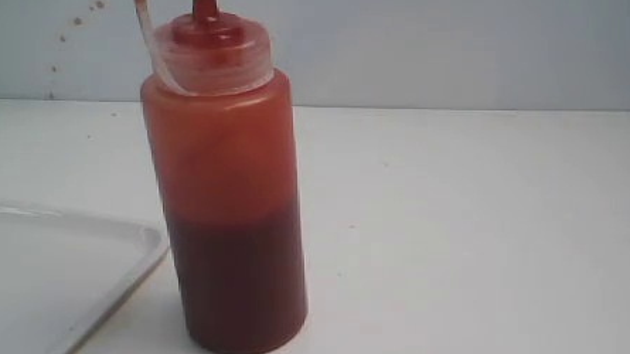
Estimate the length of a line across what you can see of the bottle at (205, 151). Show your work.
Physical size ~ 6.6 cm
Edge pixels: (152, 156), (295, 143)
Size in the image = sqrt((295 - 152)**2 + (156 - 143)**2) = 144 px
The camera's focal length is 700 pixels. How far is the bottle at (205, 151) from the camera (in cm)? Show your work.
Depth = focal length * physical size / size in the image = 700 * 6.6 / 144 = 32.1 cm
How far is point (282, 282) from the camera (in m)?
0.371
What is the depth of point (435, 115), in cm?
68.5
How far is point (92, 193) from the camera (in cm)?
53.7
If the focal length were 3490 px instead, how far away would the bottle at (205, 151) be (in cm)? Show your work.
Depth = focal length * physical size / size in the image = 3490 * 6.6 / 144 = 160.0 cm
